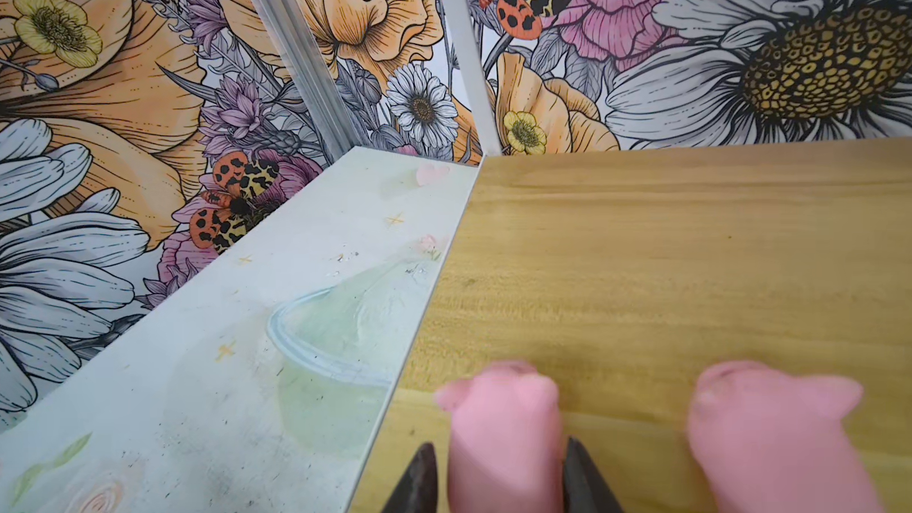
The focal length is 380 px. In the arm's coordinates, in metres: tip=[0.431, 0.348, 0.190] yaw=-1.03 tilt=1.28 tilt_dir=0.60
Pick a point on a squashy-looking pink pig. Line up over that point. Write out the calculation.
Squashy-looking pink pig: at (504, 478)
Going straight down, the gripper lands at: (495, 462)
Offset right in the image ≈ 0.004 m
Offset up in the image ≈ -0.006 m
Image right, in the arm's axes = (cos(yaw), sin(yaw)) = (cos(-1.03), sin(-1.03)) = (0.515, -0.857)
Image up, in the arm's axes = (-sin(yaw), cos(yaw)) = (0.857, 0.515)
Move = offset right × image right + offset up × image up = 0.004 × (0.515, -0.857) + (-0.006) × (0.857, 0.515) = (-0.003, -0.007) m
Target = tip + move = (0.431, 0.348) + (-0.003, -0.007) = (0.428, 0.341) m
Distance to move = √((-0.003)² + (-0.007)²) = 0.008 m
Lined up to begin with (within 0.02 m)? 0.008 < 0.02, so yes
